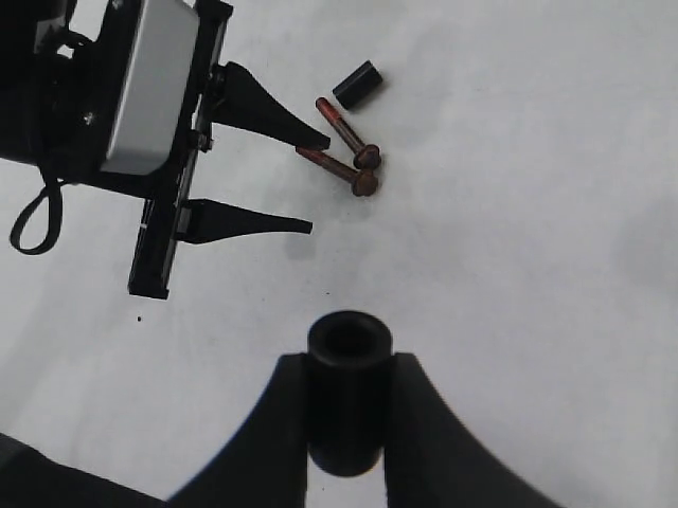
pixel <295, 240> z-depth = 14.7in
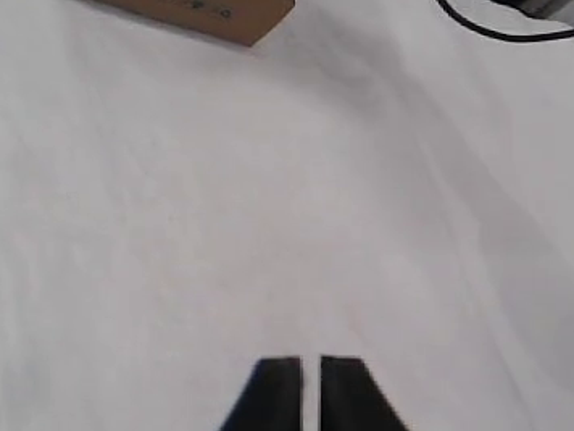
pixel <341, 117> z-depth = 22.3in
